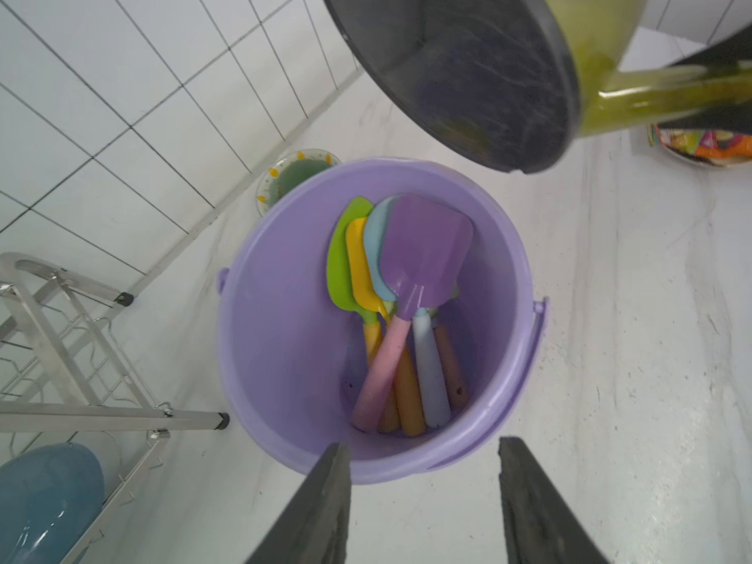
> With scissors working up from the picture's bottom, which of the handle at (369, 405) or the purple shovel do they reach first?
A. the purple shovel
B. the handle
B. the handle
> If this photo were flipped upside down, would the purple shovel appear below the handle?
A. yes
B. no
A. yes
